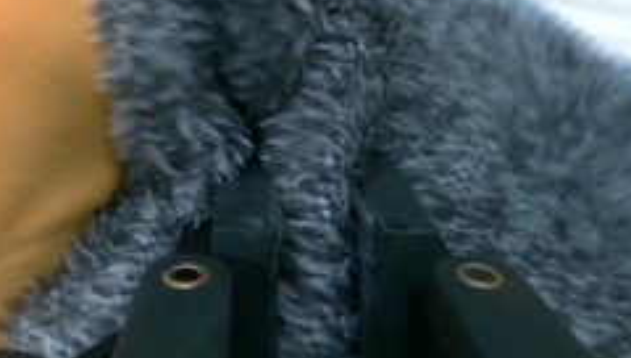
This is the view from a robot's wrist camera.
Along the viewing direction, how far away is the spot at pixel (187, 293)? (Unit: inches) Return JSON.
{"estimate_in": 2.6}

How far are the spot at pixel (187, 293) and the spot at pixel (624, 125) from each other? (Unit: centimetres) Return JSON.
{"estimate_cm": 10.7}

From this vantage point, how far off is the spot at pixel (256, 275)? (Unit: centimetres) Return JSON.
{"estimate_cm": 7.6}

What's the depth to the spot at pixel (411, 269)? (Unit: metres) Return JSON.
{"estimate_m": 0.079}

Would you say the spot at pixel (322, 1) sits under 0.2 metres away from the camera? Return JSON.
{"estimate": true}

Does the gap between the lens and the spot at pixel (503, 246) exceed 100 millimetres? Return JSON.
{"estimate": true}

